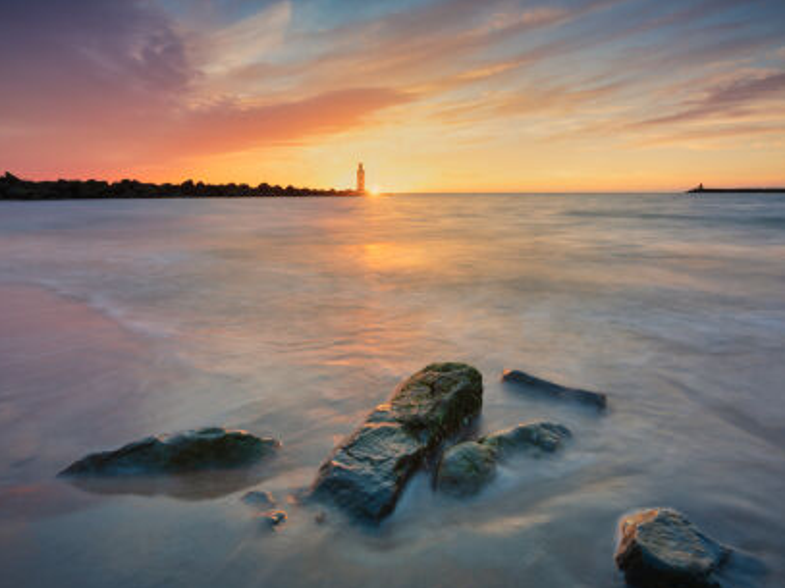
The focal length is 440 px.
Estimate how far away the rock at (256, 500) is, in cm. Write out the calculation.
Edges: (241, 497), (276, 502)
True span ~ 16.5 cm
Span in the image = sqrt((276 - 241)**2 + (502 - 497)**2) = 35 px
Depth = focal length * true span / span in the image = 440 * 16.5 / 35 = 207.4 cm
